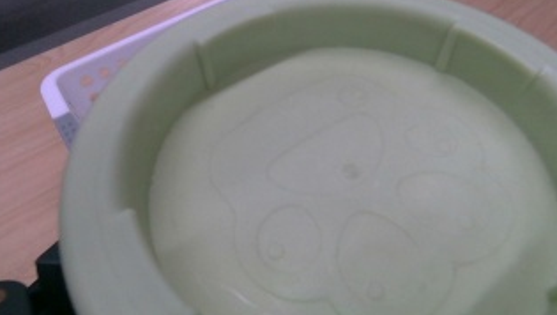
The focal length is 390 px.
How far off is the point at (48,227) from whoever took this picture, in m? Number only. 0.274
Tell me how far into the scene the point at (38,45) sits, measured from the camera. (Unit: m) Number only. 1.459
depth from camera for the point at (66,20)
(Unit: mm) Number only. 1546
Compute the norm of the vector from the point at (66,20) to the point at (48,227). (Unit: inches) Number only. 61.3
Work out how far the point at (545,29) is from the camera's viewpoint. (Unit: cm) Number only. 38.4
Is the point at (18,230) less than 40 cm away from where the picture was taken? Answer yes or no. Yes.
